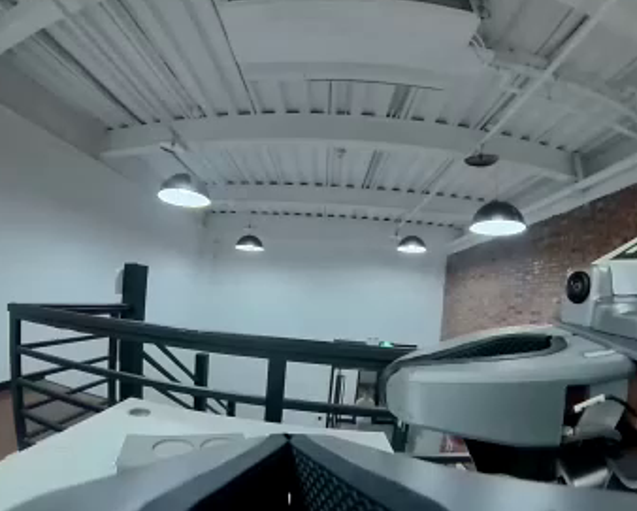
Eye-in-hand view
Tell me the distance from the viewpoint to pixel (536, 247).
3.55 metres
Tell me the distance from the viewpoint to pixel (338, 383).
5.75 metres
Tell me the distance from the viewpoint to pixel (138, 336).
0.94 metres
